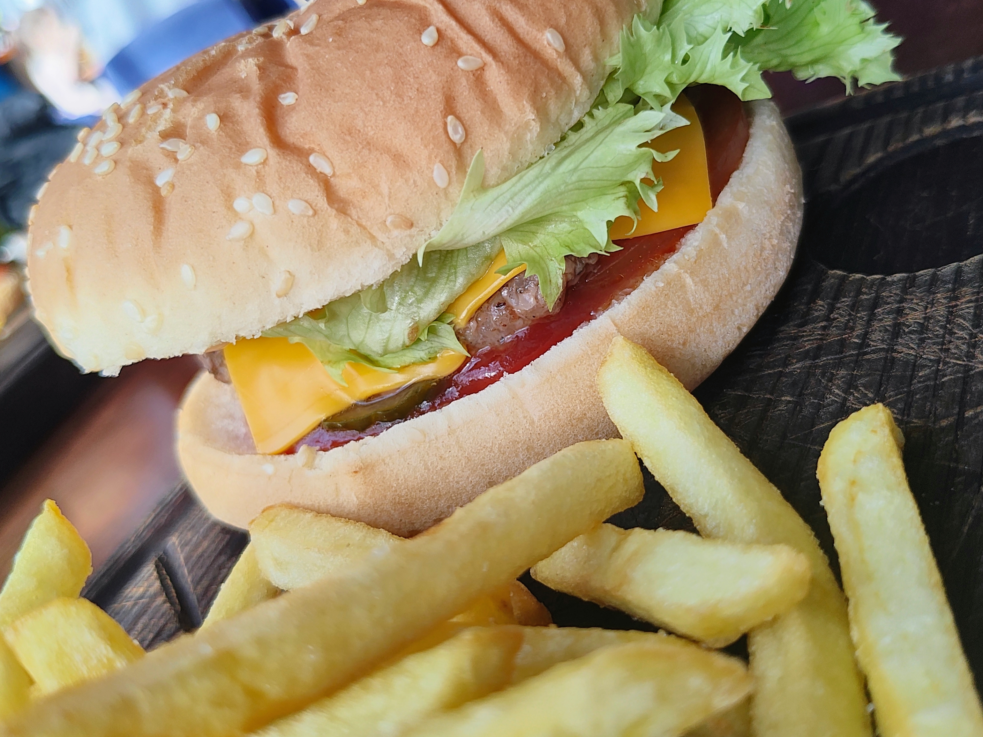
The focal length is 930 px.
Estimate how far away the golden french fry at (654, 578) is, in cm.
10.0
